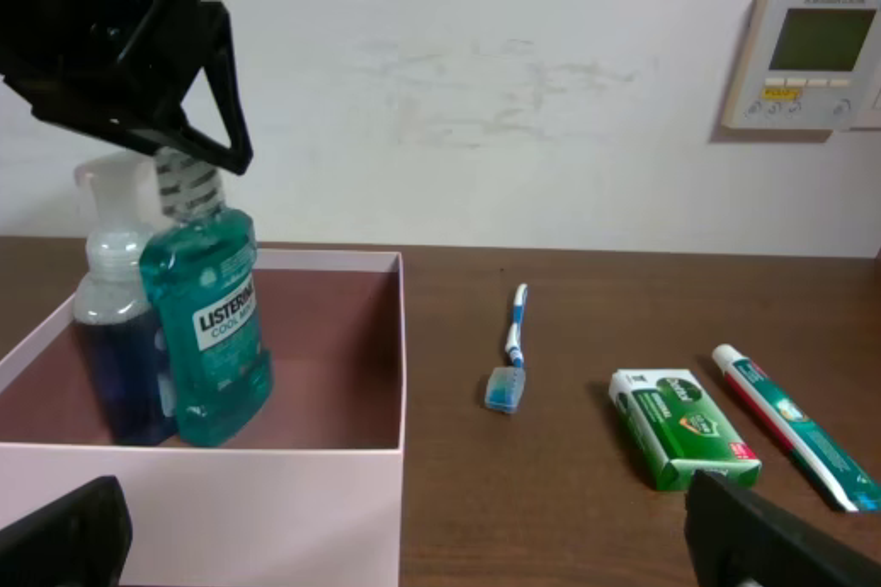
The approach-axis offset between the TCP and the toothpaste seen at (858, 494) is 16.6 cm.
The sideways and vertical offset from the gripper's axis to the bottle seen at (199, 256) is 10.1 cm left and 2.4 cm down.
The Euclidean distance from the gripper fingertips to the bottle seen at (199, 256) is 22.2 cm.
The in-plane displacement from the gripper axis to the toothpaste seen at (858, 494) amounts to 26.1 cm right and 15.4 cm down.
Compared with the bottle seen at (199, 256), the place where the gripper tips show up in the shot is lower.
